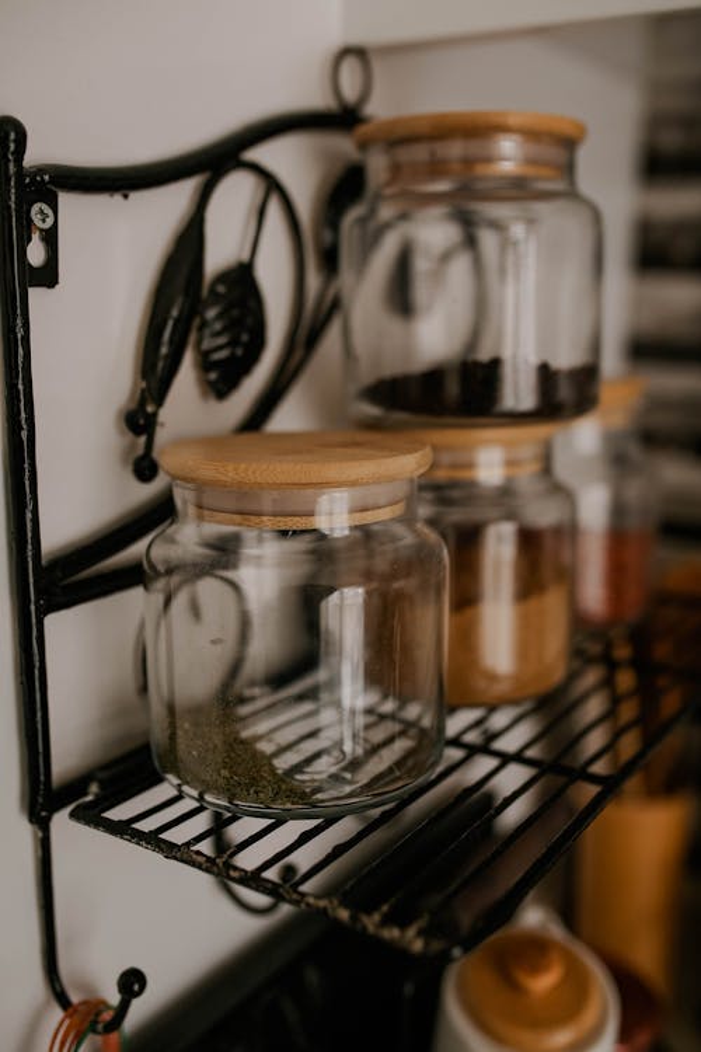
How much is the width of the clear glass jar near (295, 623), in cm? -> 9.8 cm
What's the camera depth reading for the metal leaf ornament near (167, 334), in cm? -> 53.4 cm
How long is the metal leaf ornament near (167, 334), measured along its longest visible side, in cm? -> 9.3 cm
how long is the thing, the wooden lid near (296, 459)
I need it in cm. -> 8.3 cm
